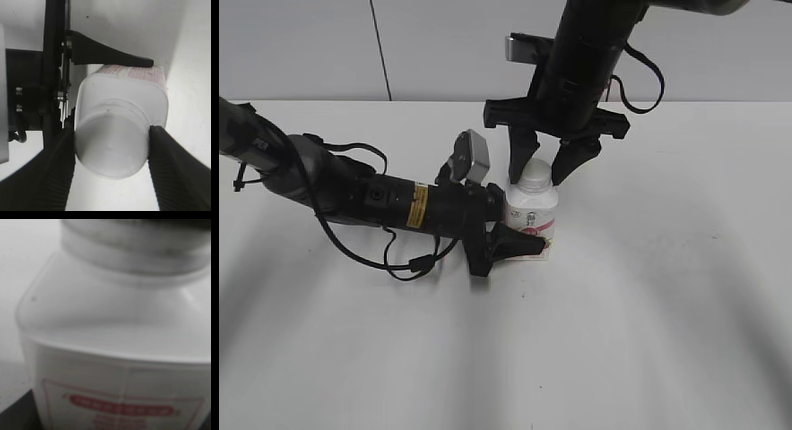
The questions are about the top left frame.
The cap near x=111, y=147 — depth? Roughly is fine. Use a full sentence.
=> The cap near x=111, y=147 is at a depth of 4 inches.
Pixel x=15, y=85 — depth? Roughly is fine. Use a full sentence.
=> Pixel x=15, y=85 is at a depth of 6 inches.
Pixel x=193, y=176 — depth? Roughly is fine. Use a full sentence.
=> Pixel x=193, y=176 is at a depth of 3 inches.
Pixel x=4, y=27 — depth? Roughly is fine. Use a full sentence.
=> Pixel x=4, y=27 is at a depth of 9 inches.
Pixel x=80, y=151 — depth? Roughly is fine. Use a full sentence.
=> Pixel x=80, y=151 is at a depth of 4 inches.
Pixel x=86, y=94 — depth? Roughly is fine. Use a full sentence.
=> Pixel x=86, y=94 is at a depth of 5 inches.
